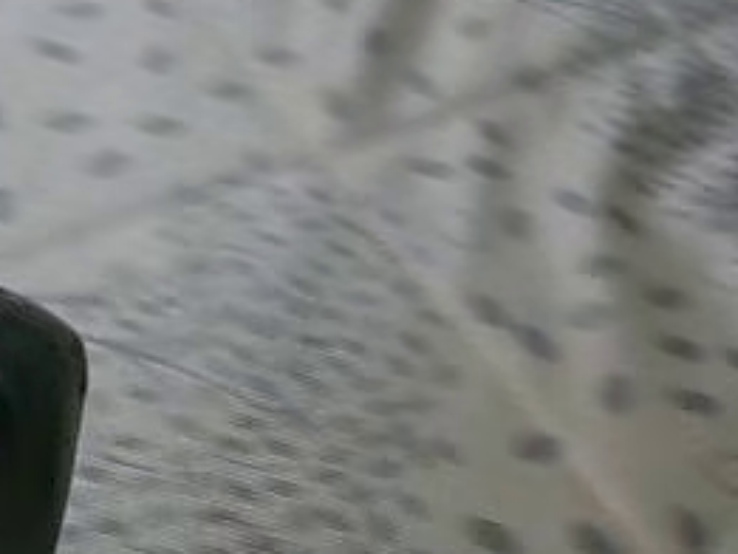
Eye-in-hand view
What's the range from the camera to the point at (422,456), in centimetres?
That's 18.5 centimetres.

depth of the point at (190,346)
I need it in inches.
7.5 inches, roughly.

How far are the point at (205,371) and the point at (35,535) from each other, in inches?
It comes to 3.9 inches.

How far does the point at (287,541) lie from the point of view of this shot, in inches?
Maybe 6.7 inches.

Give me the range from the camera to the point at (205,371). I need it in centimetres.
The depth is 18.8 centimetres.

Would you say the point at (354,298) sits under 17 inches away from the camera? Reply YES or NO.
YES

